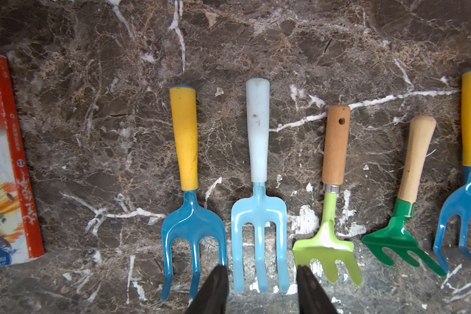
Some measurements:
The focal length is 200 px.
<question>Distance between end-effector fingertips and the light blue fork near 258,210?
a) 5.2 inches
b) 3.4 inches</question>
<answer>a</answer>
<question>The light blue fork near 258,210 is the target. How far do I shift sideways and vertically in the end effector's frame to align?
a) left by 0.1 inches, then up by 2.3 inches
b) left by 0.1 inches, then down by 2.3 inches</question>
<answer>b</answer>
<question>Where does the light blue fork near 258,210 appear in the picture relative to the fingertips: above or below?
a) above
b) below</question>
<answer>a</answer>
